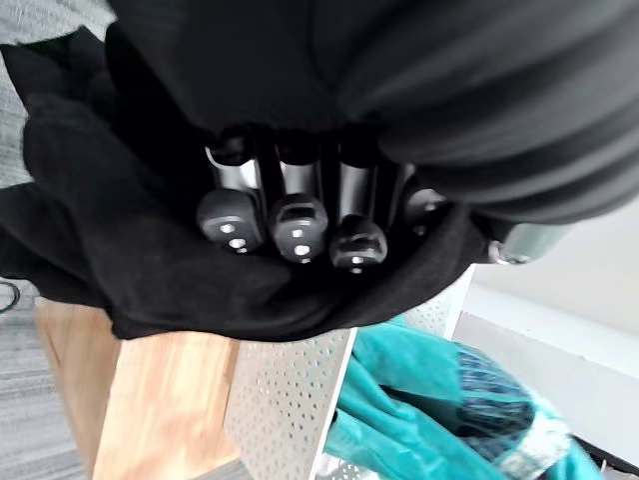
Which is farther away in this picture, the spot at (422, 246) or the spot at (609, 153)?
spot at (422, 246)
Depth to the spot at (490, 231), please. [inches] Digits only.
3.6
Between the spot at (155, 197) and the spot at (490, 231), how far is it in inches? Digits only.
3.8
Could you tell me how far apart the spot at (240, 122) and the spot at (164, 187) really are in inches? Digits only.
1.2
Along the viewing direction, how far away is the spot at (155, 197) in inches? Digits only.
3.3
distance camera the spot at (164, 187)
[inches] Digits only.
3.4
